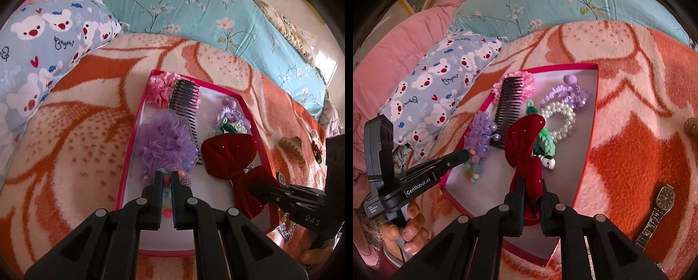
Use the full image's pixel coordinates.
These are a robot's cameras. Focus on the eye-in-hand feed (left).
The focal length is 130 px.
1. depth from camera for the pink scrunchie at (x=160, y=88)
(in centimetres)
19.3 centimetres
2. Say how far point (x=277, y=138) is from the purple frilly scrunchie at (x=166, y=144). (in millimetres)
358 millimetres
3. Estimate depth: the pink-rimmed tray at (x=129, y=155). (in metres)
0.136 metres
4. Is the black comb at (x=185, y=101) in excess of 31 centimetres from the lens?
no
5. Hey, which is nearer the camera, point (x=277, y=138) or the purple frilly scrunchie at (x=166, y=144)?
the purple frilly scrunchie at (x=166, y=144)
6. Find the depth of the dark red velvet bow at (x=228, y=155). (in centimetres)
15.6 centimetres
